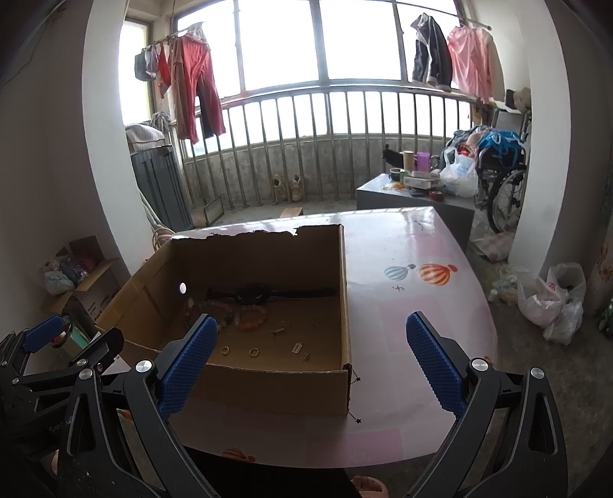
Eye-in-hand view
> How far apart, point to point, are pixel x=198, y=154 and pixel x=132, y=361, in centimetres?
Roughly 223.1cm.
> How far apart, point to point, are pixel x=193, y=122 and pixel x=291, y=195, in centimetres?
Roughly 110.6cm.
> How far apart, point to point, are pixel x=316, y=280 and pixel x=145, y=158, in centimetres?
Roughly 138.4cm.
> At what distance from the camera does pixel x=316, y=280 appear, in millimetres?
Roughly 375mm.
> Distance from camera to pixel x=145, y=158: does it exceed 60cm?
Yes.
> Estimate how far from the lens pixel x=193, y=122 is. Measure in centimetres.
Roughly 127.2cm.
